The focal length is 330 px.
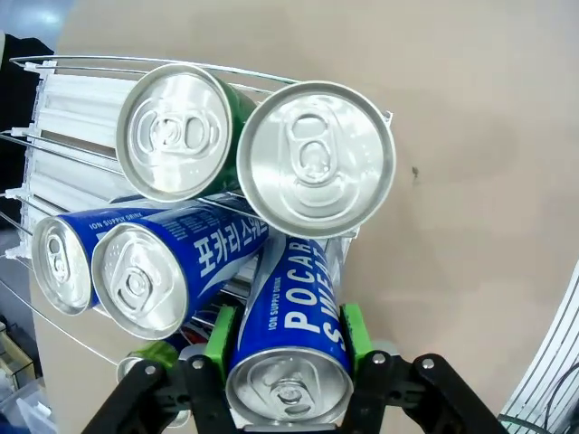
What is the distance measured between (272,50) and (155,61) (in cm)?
10.9

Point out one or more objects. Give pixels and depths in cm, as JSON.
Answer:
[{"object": "slim blue-and-white can", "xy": [291, 363], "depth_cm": 10.5}]

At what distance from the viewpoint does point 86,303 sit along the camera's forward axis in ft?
0.439

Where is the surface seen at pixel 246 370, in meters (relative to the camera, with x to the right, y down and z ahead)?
(-0.016, 0.053, 0.105)

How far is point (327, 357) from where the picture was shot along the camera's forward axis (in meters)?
0.104

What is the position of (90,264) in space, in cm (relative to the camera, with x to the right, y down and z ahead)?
(-9.1, 2.0, 12.6)

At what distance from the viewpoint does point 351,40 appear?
8.87 inches

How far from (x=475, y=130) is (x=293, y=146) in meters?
0.189

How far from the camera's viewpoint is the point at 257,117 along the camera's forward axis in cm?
10.5

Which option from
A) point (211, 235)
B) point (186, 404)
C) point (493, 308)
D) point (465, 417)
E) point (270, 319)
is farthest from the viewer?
point (493, 308)

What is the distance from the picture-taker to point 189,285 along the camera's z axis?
0.394ft

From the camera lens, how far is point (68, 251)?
0.423 ft

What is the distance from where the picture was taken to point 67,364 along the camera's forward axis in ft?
1.136

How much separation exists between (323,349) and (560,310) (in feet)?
0.909

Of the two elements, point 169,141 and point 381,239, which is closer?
point 169,141

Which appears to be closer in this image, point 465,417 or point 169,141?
point 465,417

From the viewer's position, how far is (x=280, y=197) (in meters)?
0.108
